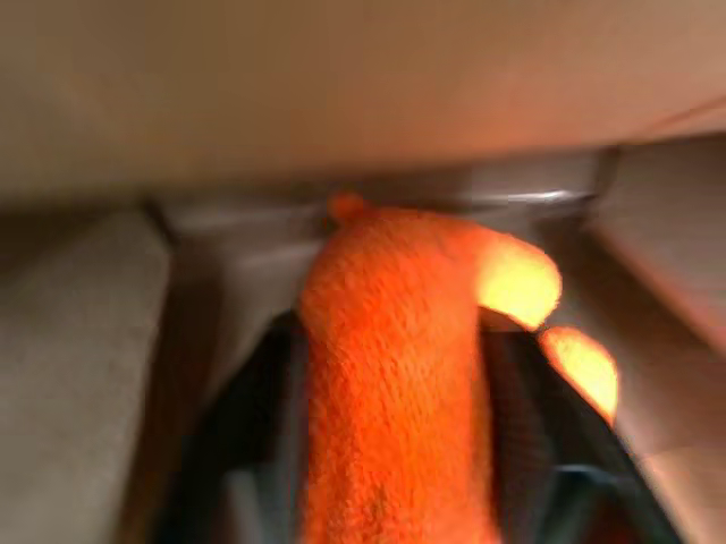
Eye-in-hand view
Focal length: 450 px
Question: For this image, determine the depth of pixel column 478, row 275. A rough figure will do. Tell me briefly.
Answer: The depth of pixel column 478, row 275 is 0.10 m.

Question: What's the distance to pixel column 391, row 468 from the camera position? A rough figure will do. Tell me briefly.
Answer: Seen from the camera, pixel column 391, row 468 lies at a depth of 0.07 m.

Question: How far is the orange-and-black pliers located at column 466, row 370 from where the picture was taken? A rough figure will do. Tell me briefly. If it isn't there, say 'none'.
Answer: none

